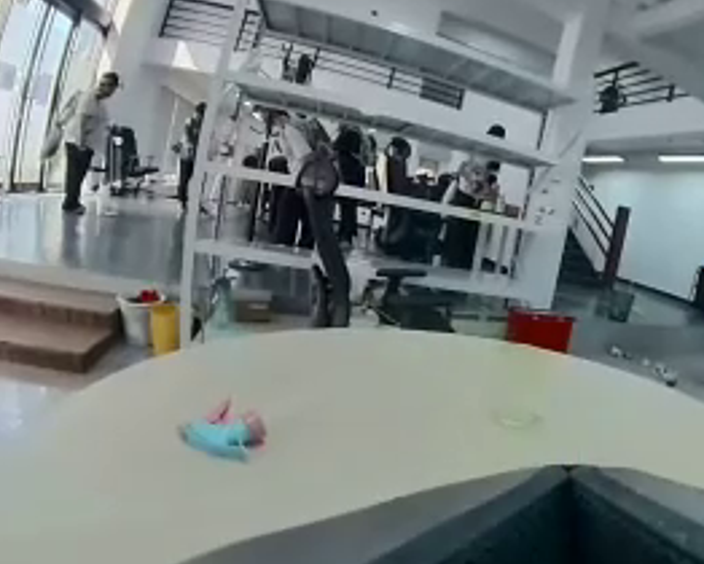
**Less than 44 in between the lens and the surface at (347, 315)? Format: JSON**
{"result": false}

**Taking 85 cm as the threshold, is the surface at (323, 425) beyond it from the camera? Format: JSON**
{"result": false}

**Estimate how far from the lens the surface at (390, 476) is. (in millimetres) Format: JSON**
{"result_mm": 412}

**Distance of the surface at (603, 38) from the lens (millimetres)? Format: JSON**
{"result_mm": 2483}

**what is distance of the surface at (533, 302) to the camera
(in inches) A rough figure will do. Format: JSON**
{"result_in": 98}

